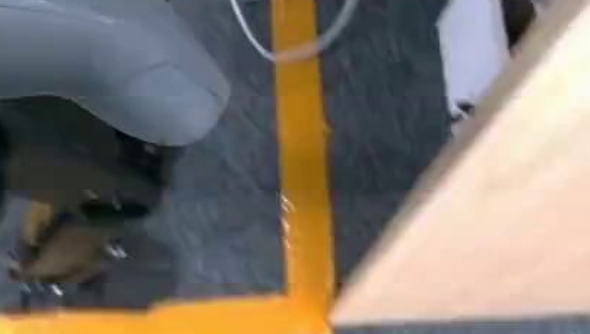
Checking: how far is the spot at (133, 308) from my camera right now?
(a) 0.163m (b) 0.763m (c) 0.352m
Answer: b
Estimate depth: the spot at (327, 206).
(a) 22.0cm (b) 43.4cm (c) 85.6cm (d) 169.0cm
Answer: c
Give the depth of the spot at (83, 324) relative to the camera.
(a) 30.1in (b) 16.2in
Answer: a
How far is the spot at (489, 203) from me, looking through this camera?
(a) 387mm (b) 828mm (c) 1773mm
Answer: a
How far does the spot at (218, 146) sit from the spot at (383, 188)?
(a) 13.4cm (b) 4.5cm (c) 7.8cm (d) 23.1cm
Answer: d
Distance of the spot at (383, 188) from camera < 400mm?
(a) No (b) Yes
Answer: a
